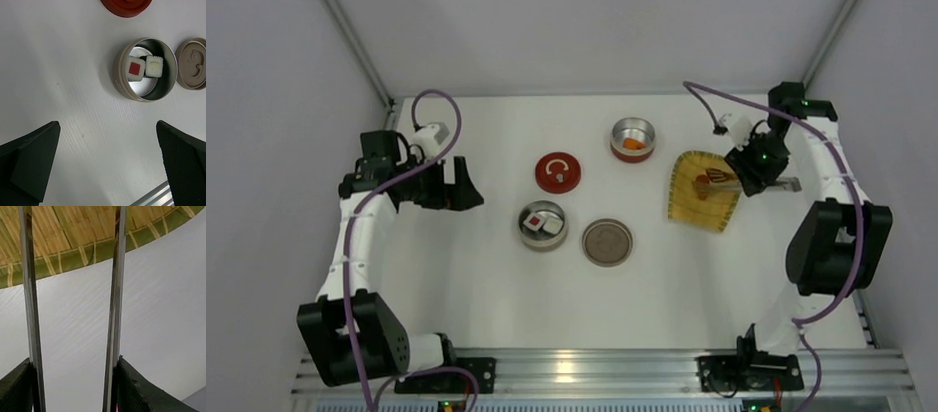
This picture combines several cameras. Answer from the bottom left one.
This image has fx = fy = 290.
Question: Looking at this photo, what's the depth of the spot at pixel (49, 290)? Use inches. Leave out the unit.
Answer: 10.1

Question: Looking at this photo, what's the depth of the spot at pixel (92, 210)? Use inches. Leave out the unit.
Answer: 8.4

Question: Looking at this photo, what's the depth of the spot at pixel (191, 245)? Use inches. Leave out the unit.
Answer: 9.9

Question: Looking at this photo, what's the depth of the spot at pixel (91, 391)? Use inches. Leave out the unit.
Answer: 12.8

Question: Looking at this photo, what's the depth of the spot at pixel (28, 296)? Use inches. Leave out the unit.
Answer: 9.8

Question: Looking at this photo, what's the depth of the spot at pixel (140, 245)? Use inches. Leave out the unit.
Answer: 8.3

